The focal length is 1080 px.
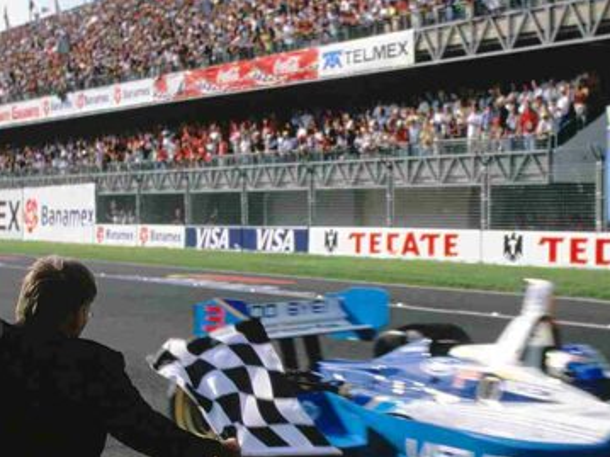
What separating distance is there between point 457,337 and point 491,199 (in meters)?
15.6

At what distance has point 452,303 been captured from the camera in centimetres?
1470

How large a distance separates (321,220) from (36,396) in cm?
2346

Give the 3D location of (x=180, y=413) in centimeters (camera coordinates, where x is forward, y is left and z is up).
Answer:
(627, 72, -107)

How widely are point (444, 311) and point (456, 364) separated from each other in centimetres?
838

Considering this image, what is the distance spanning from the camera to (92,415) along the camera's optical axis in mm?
2731

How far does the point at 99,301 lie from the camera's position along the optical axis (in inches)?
608

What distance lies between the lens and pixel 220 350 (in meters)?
6.01

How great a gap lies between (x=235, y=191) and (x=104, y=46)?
21456mm

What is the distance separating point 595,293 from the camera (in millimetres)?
15267

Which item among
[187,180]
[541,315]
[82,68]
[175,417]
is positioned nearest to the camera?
[541,315]

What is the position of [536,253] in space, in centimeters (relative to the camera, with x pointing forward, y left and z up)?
(2058, -446, -49)

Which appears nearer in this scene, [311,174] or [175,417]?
[175,417]

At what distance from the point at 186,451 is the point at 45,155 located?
48322 mm

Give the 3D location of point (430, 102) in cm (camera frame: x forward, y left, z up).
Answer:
(2952, -344, 343)

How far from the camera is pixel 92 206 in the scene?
3390 centimetres

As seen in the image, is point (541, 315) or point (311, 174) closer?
point (541, 315)

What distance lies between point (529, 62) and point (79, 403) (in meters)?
26.0

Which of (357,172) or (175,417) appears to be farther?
(357,172)

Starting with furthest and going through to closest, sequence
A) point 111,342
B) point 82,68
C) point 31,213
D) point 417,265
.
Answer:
1. point 82,68
2. point 31,213
3. point 417,265
4. point 111,342

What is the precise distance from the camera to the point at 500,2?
26.0 metres

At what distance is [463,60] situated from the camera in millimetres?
27379

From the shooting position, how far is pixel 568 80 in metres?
26.0
